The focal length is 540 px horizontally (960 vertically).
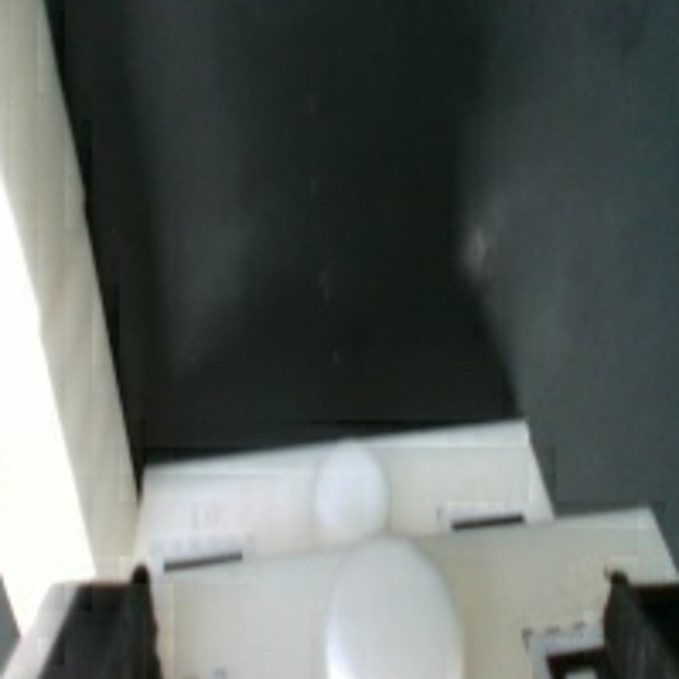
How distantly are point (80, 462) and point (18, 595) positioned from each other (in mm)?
25

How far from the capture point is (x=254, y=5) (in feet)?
0.380

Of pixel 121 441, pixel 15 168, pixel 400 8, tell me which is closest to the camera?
pixel 15 168

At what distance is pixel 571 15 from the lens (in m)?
0.123

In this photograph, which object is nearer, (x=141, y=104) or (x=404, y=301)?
(x=141, y=104)

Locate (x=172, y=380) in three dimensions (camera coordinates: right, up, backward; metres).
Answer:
(-0.045, -0.006, -0.146)

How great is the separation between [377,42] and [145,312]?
0.069 metres

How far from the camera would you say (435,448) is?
0.159m

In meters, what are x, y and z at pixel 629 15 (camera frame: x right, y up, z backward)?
(0.067, 0.042, -0.125)

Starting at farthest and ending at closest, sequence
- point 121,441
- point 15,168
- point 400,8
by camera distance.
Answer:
point 121,441 → point 400,8 → point 15,168

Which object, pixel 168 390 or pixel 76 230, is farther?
pixel 168 390

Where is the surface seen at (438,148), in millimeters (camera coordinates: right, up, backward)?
(24, 26, -131)

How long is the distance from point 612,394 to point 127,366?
0.460ft

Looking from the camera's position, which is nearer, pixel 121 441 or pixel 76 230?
pixel 76 230

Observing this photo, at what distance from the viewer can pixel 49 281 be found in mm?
108

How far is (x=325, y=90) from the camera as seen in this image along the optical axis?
0.124 m

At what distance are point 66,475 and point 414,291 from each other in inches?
3.40

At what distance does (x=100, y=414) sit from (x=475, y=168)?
0.321 ft

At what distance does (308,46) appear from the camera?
0.120m

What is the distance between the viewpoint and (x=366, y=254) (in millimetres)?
139

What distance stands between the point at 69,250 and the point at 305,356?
0.194 feet

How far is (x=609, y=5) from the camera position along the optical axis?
12.3 cm

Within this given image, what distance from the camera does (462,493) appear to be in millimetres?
153
